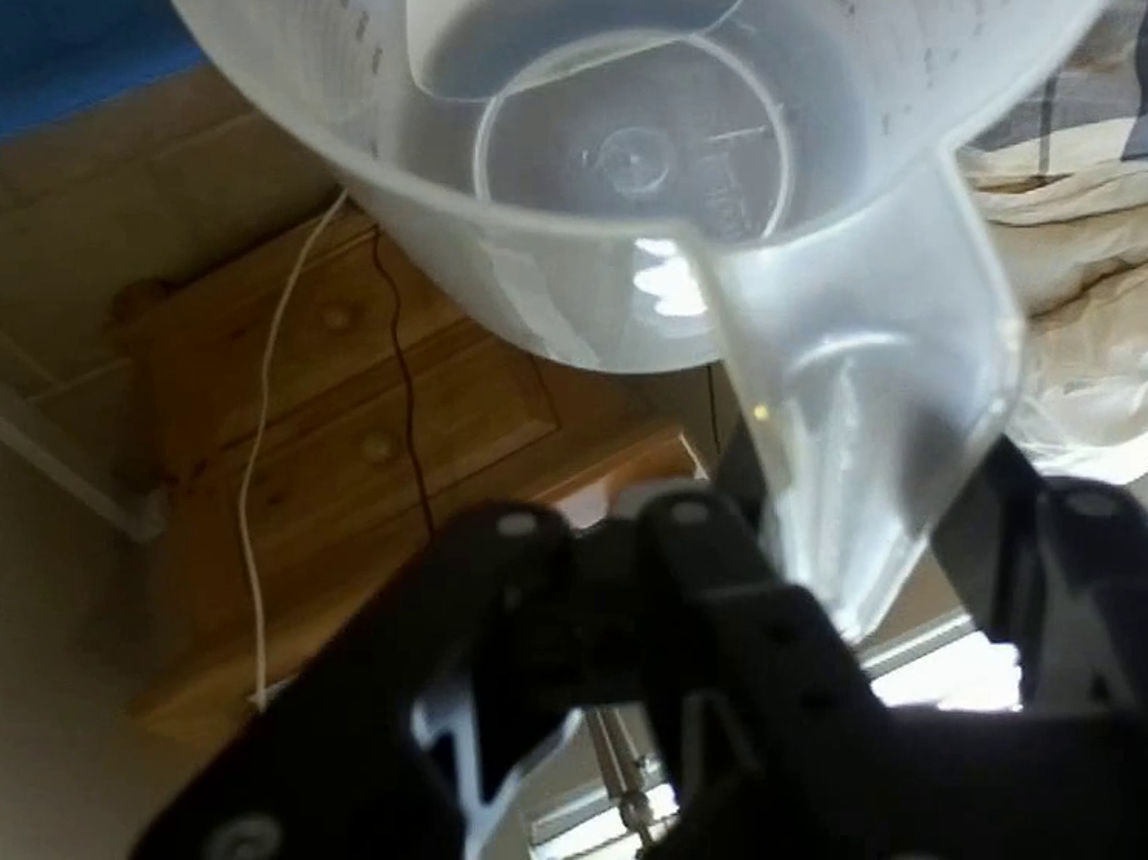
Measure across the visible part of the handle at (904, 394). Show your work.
Real span ≈ 3.6 cm
Endpoints: (759, 450), (1019, 350)
Apparent span = √((1019 − 759)² + (450 − 350)²) = 279 px
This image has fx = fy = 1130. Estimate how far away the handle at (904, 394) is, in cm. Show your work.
Distance from the camera = focal length × real span ÷ apparent span = 1130 × 3.6 ÷ 279 = 14.6 cm
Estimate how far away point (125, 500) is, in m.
1.896
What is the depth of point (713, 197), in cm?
24.3
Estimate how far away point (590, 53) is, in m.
0.247
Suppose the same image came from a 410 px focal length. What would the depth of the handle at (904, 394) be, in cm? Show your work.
Distance from the camera = focal length × real span ÷ apparent span = 410 × 3.6 ÷ 279 = 5.3 cm
